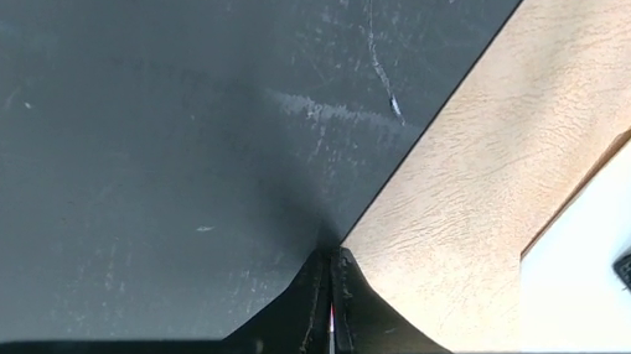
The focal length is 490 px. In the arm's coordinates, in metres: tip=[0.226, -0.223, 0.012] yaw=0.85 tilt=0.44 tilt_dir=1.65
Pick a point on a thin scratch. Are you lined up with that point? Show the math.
Thin scratch: pixel (372, 41)
Where the gripper would land: (329, 257)
Error right in the picture ≈ 0.011 m
Error up in the picture ≈ 0.064 m
Picture right, in the arm's axes = (cos(yaw), sin(yaw)) = (cos(0.85), sin(0.85)) = (0.660, 0.751)
Picture up, in the arm's axes = (-sin(yaw), cos(yaw)) = (-0.751, 0.660)
Move = error right × picture right + error up × picture up = 0.011 × (0.660, 0.751) + 0.064 × (-0.751, 0.660) = (-0.041, 0.051) m
New position = tip + move = (0.226, -0.223) + (-0.041, 0.051) = (0.185, -0.172) m
Length of the move = √((-0.041)² + 0.051²) = 0.065 m
Lined up (within 0.02 m)? 0.065 ≥ 0.02, so no
